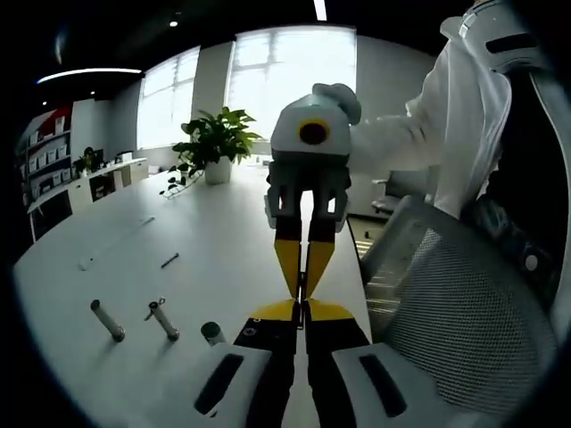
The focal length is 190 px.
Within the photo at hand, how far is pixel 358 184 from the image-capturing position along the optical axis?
233.0 centimetres

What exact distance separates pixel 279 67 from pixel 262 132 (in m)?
0.984

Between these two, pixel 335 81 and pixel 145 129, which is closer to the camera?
pixel 335 81

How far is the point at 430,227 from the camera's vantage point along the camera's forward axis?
242 mm

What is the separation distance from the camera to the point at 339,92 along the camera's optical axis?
15.2 cm

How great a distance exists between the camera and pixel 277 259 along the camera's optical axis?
1.155ft

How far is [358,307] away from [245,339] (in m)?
0.234

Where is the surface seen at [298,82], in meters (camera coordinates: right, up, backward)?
(0.015, 1.765, -2.009)

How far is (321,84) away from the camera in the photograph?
0.156m

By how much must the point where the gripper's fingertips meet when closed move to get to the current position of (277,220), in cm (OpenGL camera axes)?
(-2.0, 5.6, -4.7)

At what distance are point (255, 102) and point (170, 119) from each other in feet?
5.576

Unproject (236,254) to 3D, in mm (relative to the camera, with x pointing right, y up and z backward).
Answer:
(-118, -72, -353)

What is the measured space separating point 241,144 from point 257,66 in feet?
6.973

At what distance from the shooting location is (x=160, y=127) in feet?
8.303

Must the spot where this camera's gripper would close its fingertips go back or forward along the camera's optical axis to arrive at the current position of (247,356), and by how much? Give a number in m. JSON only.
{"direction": "back", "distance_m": 0.062}

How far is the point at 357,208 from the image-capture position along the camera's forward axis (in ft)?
8.040

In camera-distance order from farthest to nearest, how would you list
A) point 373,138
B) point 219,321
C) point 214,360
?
point 373,138, point 219,321, point 214,360

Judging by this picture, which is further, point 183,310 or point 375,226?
point 375,226

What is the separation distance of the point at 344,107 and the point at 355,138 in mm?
94

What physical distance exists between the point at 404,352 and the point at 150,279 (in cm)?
41.6

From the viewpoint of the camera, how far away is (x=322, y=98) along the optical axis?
15.4cm

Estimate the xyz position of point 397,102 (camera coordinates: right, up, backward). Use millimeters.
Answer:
(1294, 1487, -1865)

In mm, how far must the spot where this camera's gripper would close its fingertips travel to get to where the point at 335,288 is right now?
193

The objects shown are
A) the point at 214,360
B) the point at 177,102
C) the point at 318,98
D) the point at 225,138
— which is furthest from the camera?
the point at 177,102

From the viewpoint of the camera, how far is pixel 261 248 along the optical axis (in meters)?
0.381

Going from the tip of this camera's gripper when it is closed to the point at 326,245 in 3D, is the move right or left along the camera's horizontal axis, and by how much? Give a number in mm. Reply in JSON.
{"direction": "right", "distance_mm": 21}

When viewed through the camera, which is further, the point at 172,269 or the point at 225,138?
the point at 225,138
